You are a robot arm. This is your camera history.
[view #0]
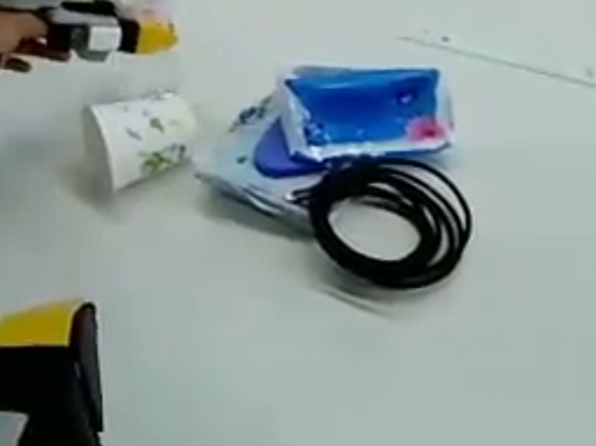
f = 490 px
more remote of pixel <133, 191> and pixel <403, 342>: pixel <133, 191>
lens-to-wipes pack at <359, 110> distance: 401 mm
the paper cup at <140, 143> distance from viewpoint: 356 mm
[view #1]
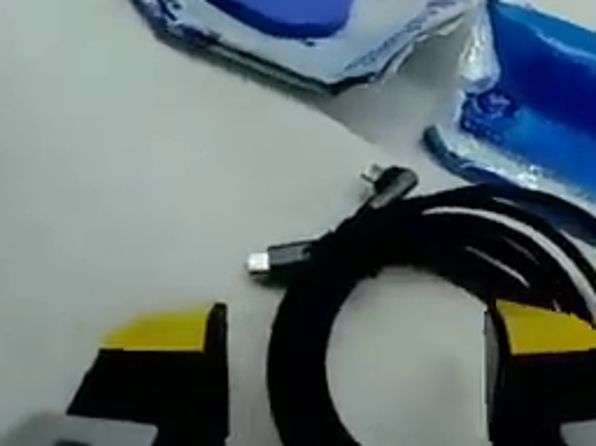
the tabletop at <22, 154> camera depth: 186 mm
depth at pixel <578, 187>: 170 mm
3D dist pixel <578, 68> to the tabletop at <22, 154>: 235 mm
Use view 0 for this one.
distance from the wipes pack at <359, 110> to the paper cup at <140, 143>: 181 mm
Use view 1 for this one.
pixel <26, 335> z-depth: 142 mm
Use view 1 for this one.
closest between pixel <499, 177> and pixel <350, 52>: pixel <499, 177>
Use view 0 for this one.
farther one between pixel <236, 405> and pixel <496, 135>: pixel <496, 135>
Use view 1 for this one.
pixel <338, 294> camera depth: 144 mm
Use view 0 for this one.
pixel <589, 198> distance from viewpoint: 351 mm
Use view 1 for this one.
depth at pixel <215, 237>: 165 mm
